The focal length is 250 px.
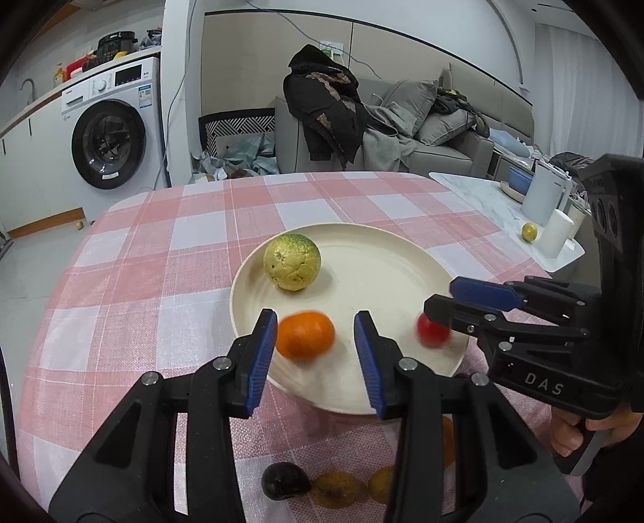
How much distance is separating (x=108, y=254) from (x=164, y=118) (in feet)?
4.161

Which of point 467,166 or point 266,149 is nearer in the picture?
point 467,166

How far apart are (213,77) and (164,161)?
77.6 cm

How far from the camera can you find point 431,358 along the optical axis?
7.47 inches

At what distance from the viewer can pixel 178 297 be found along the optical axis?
0.234m

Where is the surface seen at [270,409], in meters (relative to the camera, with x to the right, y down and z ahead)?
(-0.035, 0.119, 0.159)

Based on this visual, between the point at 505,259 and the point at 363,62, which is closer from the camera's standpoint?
the point at 505,259

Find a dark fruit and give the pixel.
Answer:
(284, 480)

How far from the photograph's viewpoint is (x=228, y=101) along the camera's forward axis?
1.567m

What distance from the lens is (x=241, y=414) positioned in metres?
0.063

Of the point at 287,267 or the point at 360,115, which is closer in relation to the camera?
the point at 287,267

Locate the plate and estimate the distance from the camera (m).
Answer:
(427, 257), 0.273 m

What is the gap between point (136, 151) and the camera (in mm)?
1055

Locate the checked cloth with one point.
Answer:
(132, 281)

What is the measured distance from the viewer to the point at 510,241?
401mm

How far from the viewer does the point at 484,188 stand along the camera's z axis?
3.153ft

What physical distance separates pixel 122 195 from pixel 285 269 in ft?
5.406

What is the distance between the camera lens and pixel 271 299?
0.780 ft

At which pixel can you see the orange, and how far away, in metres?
(305,336), 0.170 metres

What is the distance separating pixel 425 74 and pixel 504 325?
261.2 cm

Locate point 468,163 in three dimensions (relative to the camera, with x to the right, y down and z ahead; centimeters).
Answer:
(113.4, -65.9, 150.1)
